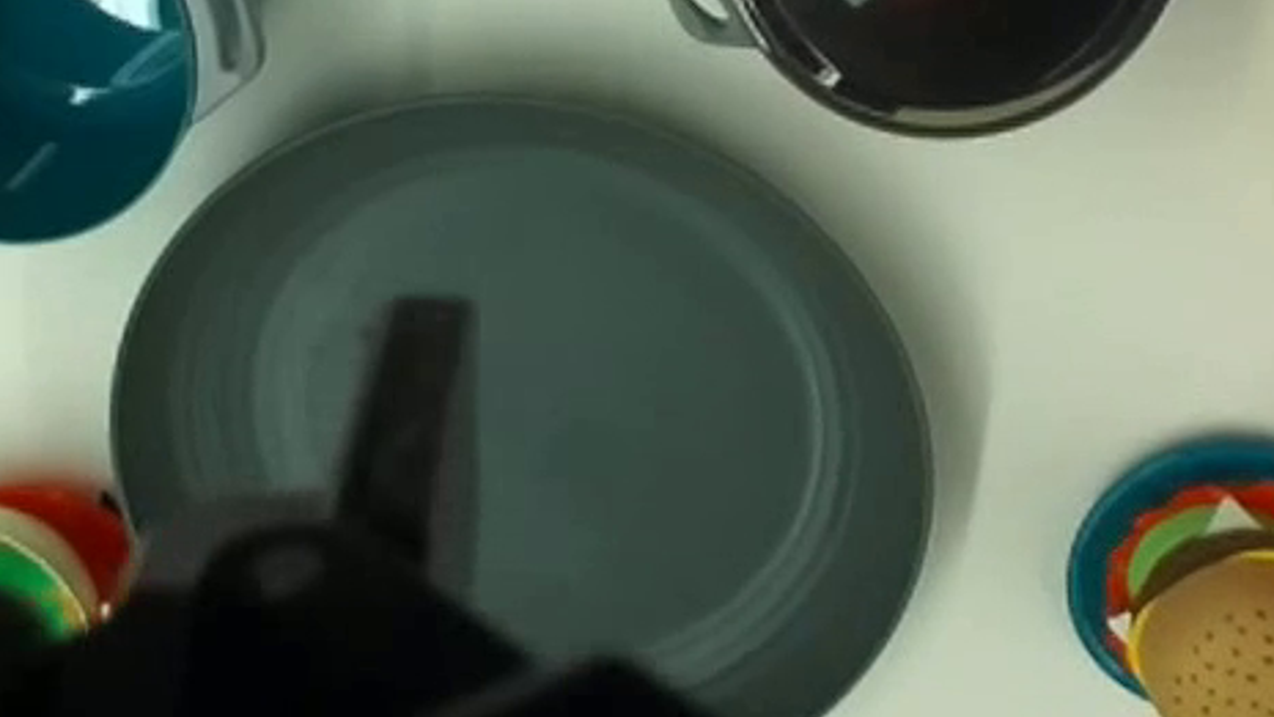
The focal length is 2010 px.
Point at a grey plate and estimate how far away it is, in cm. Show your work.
Location: (704, 427)
Endpoints: (174, 244), (926, 514)
Span in pixels = √((926 − 174)² + (514 − 244)²) = 799 px
Actual span ≈ 24.3 cm
Depth = focal length × actual span / span in pixels = 2010 × 24.3 / 799 = 61.1 cm
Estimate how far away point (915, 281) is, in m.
0.615
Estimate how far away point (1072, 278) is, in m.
0.609
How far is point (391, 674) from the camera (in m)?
0.106
